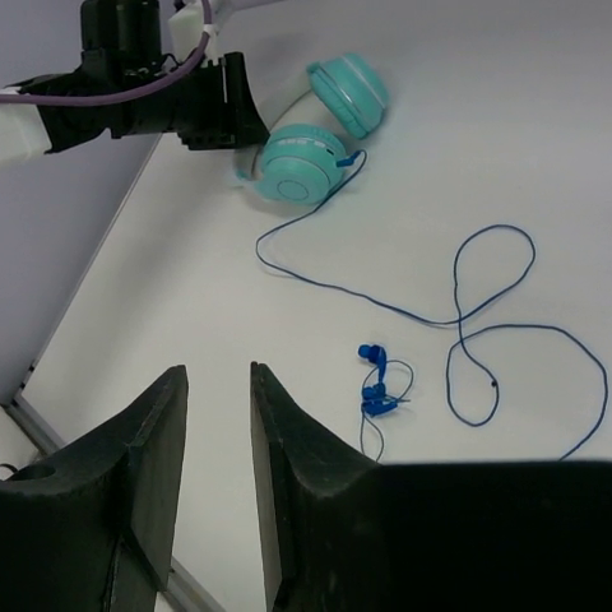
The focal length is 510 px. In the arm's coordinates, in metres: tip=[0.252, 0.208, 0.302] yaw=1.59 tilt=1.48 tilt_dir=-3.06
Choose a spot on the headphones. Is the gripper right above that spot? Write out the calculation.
Headphones: pixel (305, 160)
Spot straight below the gripper: (476, 519)
Error right in the picture ≈ -0.054 m
Error up in the picture ≈ 0.322 m
Picture right, in the arm's axes = (cos(yaw), sin(yaw)) = (cos(1.59), sin(1.59)) = (-0.019, 1.000)
Picture up, in the arm's axes = (-sin(yaw), cos(yaw)) = (-1.000, -0.019)
Move = error right · picture right + error up · picture up = -0.054 · (-0.019, 1.000) + 0.322 · (-1.000, -0.019) = (-0.321, -0.060) m
New position = tip + move = (0.252, 0.208) + (-0.321, -0.060) = (-0.069, 0.148) m
Length of the move = √((-0.321)² + (-0.060)²) = 0.327 m
Lined up (within 0.02 m)? 0.327 ≥ 0.02, so no
